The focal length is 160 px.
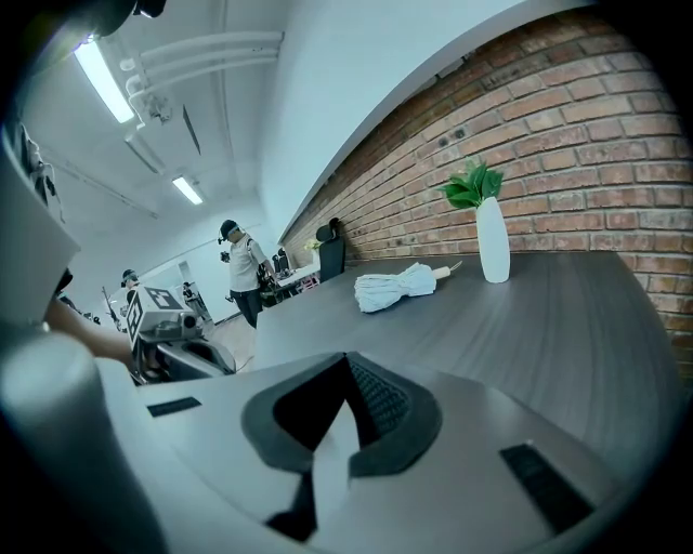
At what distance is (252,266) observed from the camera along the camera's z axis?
154.8 centimetres

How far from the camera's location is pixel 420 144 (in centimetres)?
53.0

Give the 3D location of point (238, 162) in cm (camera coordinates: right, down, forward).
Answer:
(-216.4, -219.6, 257.4)

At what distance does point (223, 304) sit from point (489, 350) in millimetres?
4852

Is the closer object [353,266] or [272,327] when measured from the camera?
[272,327]

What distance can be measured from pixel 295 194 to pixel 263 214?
3036 millimetres

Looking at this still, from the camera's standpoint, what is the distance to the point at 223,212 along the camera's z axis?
3.573 m

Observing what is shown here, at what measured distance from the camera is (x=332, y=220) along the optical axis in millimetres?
1191

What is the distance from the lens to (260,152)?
7.393 ft

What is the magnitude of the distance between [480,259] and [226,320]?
16.280 feet

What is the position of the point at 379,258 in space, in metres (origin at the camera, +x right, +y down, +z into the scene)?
(0.220, -0.093, 1.073)

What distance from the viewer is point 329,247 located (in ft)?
4.406

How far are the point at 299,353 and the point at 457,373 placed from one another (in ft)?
1.094

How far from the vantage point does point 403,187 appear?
70.2 centimetres

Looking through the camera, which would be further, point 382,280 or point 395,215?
point 395,215

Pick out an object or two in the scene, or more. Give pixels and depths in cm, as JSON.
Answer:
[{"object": "person", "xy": [243, 276], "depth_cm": 151.9}]

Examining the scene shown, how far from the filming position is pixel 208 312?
3443mm

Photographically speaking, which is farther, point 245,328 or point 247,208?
point 247,208
